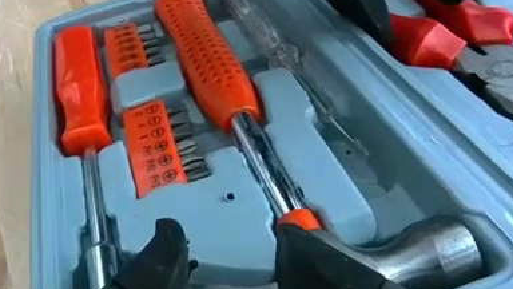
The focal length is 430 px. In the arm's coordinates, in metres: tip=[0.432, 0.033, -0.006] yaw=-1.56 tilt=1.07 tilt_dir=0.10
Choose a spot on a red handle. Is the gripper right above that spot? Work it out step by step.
Red handle: pixel (484, 24)
Going straight down, the gripper lands at: (242, 257)
Offset right in the picture ≈ 0.089 m
Offset up in the picture ≈ 0.078 m
Picture right, in the arm's axes = (cos(yaw), sin(yaw)) = (cos(-1.56), sin(-1.56)) = (0.011, -1.000)
Picture up, in the arm's axes = (-sin(yaw), cos(yaw)) = (1.000, 0.011)
Move = offset right × picture right + offset up × picture up = 0.089 × (0.011, -1.000) + 0.078 × (1.000, 0.011) = (0.079, -0.088) m
New position = tip + move = (0.432, 0.033) + (0.079, -0.088) = (0.511, -0.055) m
Distance to move = √(0.079² + (-0.088)²) = 0.118 m
Lined up (within 0.02 m)? 0.118 ≥ 0.02, so no
